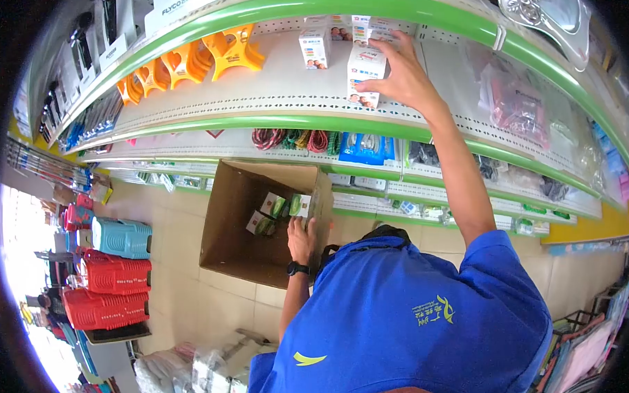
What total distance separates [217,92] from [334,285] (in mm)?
563

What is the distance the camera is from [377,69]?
291 millimetres

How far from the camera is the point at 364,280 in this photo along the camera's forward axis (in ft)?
1.094

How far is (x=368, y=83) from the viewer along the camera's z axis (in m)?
0.319

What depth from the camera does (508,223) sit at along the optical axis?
1.314 m

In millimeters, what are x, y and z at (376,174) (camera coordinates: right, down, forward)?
(216, -79, 725)

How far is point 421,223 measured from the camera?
1.502m

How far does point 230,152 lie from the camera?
0.841 metres

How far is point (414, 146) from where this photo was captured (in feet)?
2.174

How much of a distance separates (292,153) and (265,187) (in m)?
0.338

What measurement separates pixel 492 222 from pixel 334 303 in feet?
1.032

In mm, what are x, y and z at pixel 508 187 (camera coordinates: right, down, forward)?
(855, -51, 649)

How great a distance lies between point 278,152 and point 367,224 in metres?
1.080

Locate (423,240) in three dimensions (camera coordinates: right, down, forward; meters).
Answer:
(0.888, 0.360, 1.551)

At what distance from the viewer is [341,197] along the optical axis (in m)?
1.464

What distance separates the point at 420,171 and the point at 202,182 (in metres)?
1.847

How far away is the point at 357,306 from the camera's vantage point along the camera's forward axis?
26.3 centimetres
